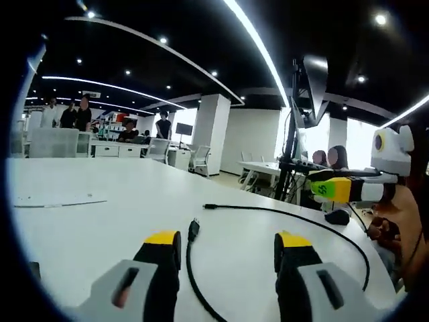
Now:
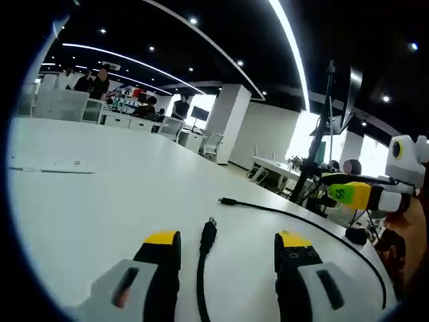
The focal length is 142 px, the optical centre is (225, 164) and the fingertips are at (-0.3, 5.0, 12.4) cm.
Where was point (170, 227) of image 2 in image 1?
[169, 230]
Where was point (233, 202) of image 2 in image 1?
[214, 206]
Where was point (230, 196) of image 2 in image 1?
[212, 202]
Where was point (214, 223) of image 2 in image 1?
[197, 221]
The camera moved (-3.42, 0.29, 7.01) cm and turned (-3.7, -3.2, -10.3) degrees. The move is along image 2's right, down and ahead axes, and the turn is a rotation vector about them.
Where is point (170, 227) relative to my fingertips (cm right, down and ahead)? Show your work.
Same point in image 1: (169, 230)
Lens distortion: too large to triangulate
Depth by eye ≈ 14.5 cm
Right of the camera ≈ -6.4 cm
Down from the camera ≈ 7.3 cm
Offset = (right, down, depth) − fingertips = (-6.4, 7.3, 14.5) − (-0.3, 5.0, 12.4) = (-6.1, 2.3, 2.1) cm
Would closing now pinch that exact spot? no
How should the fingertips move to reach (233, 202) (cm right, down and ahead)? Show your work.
Same point in image 1: (214, 206)
Lens distortion: small
Corrected for the turn = (214, 206) rotated by (3.7, 3.2, 10.3) degrees = (216, 194)
Parallax in x = 216 − 233 = -17 px
Pixels from centre = 216 − 225 = -9 px
Depth = (focal length × move right − pixels from centre × move ahead) / parallax = (142 × (-3.42) − (-9) × 7.01) / (-17) = (-485.64 − (-63.09)) / (-17) = -422.55 / (-17) = 24.9 cm
Right of the camera = (x − centre x) × depth / focal length = (233 − 225) × 24.9 / 142 = 1.4 cm
Down from the camera = (y − centre y) × depth / focal length = (202 − 164) × 24.9 / 142 = 6.7 cm
Offset = (right, down, depth) − fingertips = (1.4, 6.7, 24.9) − (-0.3, 5.0, 12.4) = (1.7, 1.7, 12.5) cm
Would closing now pinch that exact spot? no
